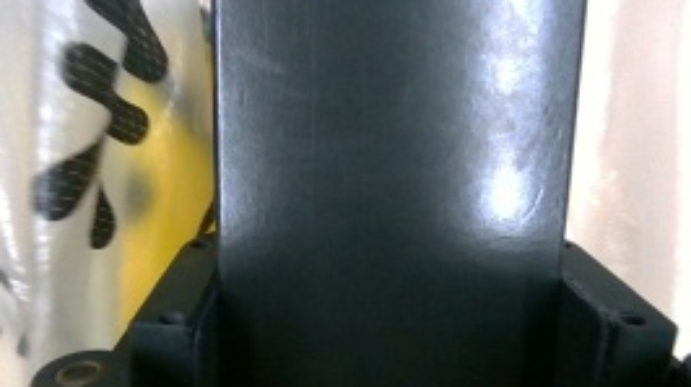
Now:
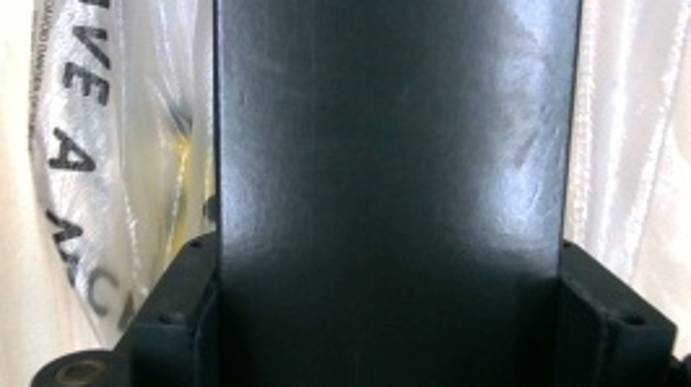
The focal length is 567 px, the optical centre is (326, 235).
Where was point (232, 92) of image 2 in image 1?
moved
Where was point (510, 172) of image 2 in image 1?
moved
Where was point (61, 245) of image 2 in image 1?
out of view
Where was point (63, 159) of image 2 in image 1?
out of view
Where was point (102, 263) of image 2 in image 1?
out of view
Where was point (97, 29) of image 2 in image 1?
out of view
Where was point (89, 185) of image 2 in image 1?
out of view
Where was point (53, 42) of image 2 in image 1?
out of view
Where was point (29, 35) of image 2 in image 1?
out of view
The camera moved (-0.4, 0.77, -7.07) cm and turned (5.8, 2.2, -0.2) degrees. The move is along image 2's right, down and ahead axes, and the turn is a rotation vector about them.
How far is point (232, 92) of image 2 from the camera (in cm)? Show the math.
In image 1: it moved, so can't triangulate
Depth by eye ≈ 8.0 cm
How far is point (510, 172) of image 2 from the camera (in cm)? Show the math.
In image 1: it moved, so can't triangulate
Depth by eye ≈ 8.2 cm
